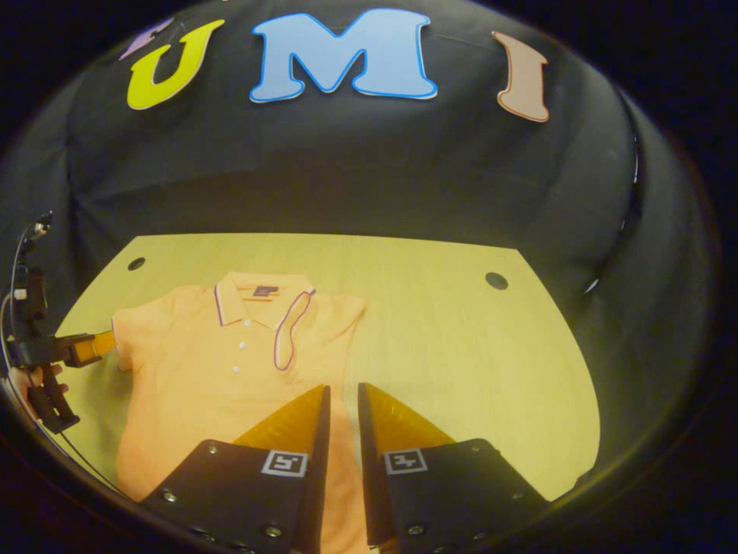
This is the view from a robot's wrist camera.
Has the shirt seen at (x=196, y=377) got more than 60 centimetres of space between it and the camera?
No

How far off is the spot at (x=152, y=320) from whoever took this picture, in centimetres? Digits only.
30.5

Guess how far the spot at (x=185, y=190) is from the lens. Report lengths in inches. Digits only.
17.2

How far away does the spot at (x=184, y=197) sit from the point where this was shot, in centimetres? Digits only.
45.0

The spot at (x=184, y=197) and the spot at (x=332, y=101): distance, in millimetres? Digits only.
428

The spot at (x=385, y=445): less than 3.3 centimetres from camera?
No

